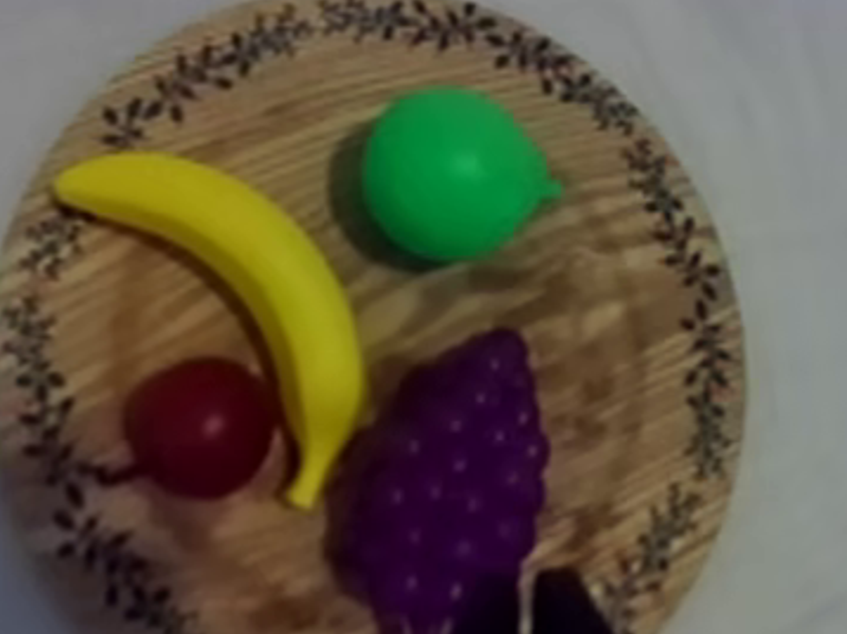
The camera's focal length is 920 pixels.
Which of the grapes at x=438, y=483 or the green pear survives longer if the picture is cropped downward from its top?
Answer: the grapes
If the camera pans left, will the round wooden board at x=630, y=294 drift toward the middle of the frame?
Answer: no
